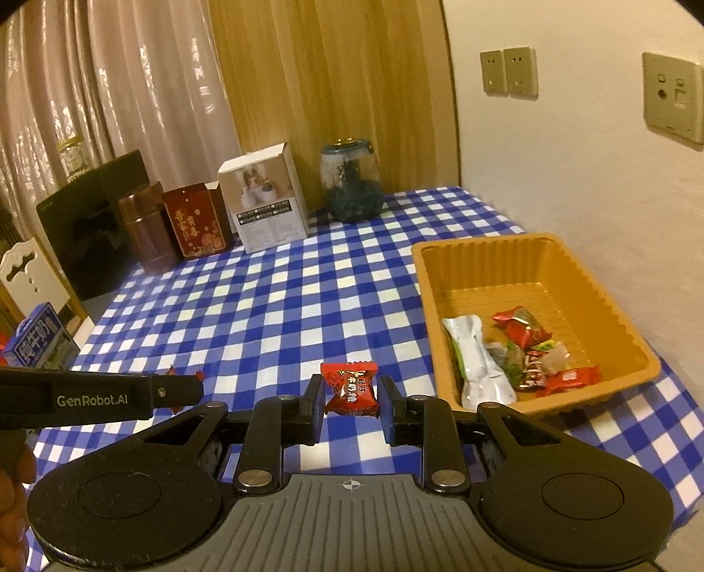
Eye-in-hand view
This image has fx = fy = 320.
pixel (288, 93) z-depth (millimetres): 580
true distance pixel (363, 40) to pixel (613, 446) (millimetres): 783
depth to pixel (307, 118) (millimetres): 618
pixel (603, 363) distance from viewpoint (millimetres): 262
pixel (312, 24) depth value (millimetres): 492
